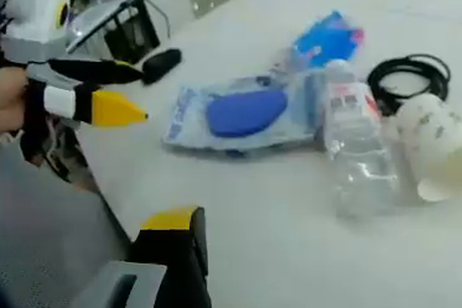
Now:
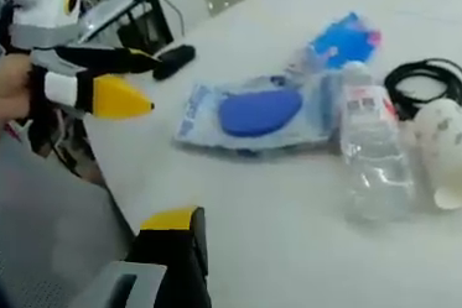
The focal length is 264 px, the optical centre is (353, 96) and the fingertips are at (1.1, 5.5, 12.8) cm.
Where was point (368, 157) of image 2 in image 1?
[351, 153]
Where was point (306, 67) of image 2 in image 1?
[290, 66]
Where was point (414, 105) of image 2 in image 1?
[396, 101]
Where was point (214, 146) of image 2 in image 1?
[203, 148]
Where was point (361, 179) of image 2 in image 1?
[345, 175]
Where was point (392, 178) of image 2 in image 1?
[375, 172]
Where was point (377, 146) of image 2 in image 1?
[360, 142]
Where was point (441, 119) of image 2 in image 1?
[422, 114]
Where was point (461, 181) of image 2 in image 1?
[442, 173]
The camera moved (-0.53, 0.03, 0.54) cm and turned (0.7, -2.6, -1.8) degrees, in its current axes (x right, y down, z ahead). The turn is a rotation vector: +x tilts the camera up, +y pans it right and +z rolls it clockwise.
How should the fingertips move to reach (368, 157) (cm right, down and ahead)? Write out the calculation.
In image 1: (351, 153)
Lens distortion: small
With the camera's turn undone = (351, 153) rotated by (-0.7, 2.6, 1.8) degrees = (361, 157)
Shift in x = 361 - 368 = -7 px, too small to triangulate
Depth by eye ~ 20.1 cm
Right of the camera ~ 1.2 cm
Down from the camera ~ 4.8 cm
From the fingertips = (right, down, depth) - fingertips = (1.2, 4.8, 20.1) - (1.1, 5.5, 12.8) = (0.1, -0.7, 7.3) cm
Between the fingers? no
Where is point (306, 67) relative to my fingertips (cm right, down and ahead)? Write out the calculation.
In image 1: (290, 66)
Lens distortion: small
With the camera's turn undone = (290, 66) rotated by (-0.7, 2.6, 1.8) degrees = (304, 68)
Shift in x = 304 - 306 = -2 px, too small to triangulate
Depth by eye ~ 36.0 cm
Right of the camera = (x - centre x) * depth / focal length = (306 - 353) * 36.0 / 264 = -6.4 cm
Down from the camera = (y - centre y) * depth / focal length = (67 - 96) * 36.0 / 264 = -4.0 cm
From the fingertips = (right, down, depth) - fingertips = (-6.4, -4.0, 36.0) - (1.1, 5.5, 12.8) = (-7.5, -9.5, 23.2) cm
Between the fingers? no
